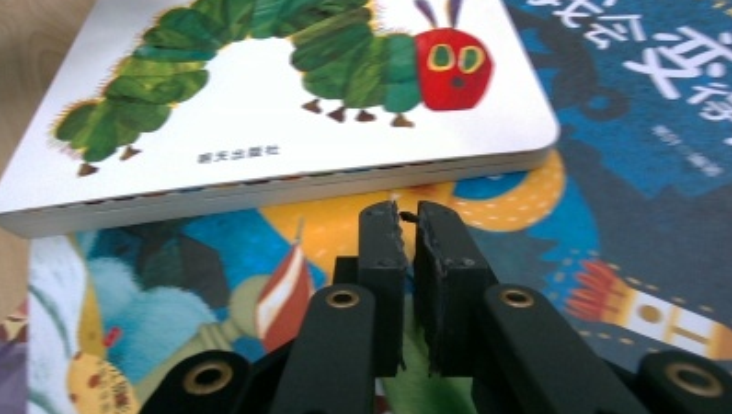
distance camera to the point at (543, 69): 14.8 cm
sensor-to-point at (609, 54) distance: 14.8 cm
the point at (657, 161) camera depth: 12.0 cm
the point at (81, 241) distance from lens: 13.4 cm
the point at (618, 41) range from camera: 15.1 cm
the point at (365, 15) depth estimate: 15.8 cm
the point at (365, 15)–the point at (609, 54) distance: 9.4 cm
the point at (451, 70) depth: 13.7 cm
